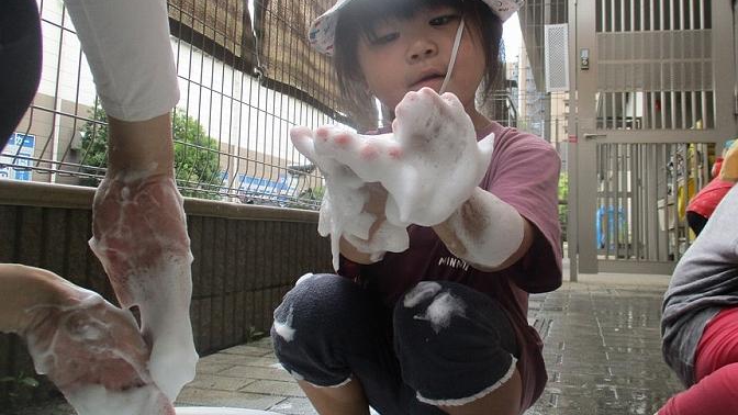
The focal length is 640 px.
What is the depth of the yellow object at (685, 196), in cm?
474.2
